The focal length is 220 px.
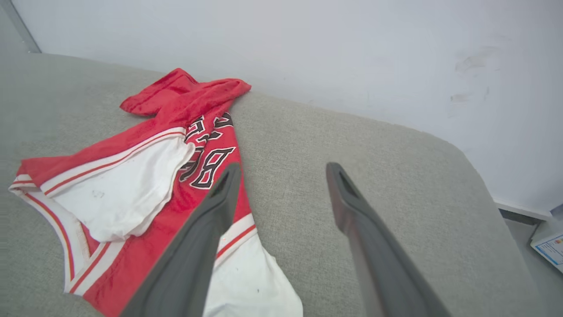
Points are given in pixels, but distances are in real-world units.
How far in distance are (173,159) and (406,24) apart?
0.524 meters

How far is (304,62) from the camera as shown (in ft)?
1.798

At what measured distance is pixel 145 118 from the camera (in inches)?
13.05

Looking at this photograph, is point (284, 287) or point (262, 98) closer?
point (284, 287)

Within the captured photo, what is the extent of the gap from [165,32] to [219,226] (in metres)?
0.690

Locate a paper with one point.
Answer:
(549,246)

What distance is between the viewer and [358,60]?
0.514 metres

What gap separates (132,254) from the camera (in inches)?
7.66

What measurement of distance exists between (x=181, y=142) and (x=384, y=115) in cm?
53.0

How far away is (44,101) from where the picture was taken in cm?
33.7

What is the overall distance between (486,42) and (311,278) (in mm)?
587

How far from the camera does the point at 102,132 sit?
0.299 metres

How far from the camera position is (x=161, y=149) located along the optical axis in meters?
0.262

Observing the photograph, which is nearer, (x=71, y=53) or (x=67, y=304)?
(x=67, y=304)

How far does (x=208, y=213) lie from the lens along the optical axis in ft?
0.257

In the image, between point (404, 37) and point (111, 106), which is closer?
point (111, 106)

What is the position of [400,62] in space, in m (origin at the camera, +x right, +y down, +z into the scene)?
(0.282, -0.221, 0.496)

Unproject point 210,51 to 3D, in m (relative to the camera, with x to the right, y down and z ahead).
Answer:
(-0.193, -0.290, 0.589)
